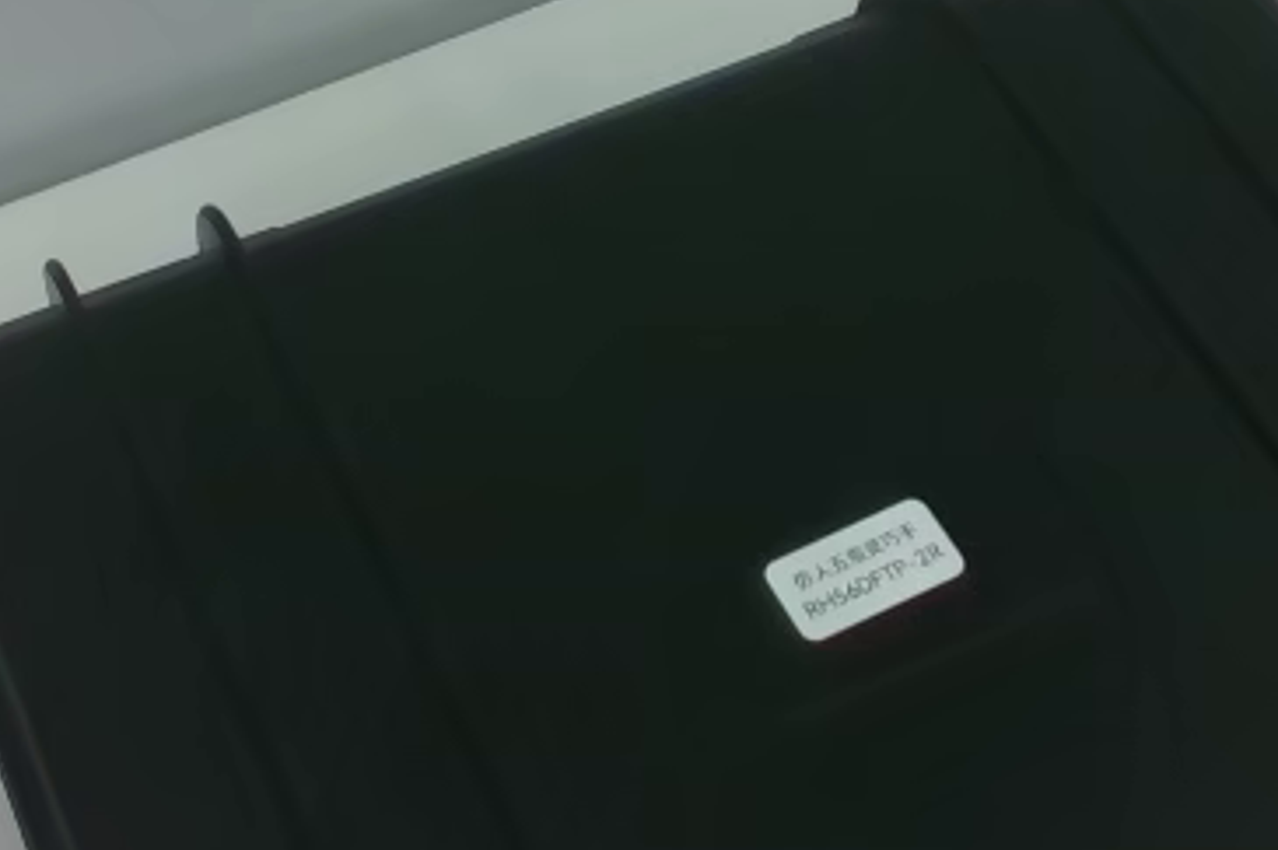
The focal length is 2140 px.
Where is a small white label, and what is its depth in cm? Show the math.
Position in the image: (898, 554)
Edges: (783, 607), (942, 534)
Size in the image = √((942 − 783)² + (607 − 534)²) = 175 px
Physical size ≈ 2.8 cm
Distance = focal length × physical size / size in the image = 2140 × 2.8 / 175 = 34.2 cm
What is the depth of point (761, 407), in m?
0.350
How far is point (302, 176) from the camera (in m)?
0.504
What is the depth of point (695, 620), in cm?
33.2
